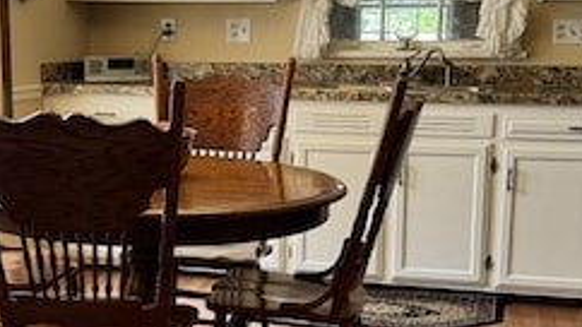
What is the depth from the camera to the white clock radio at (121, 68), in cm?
530.9
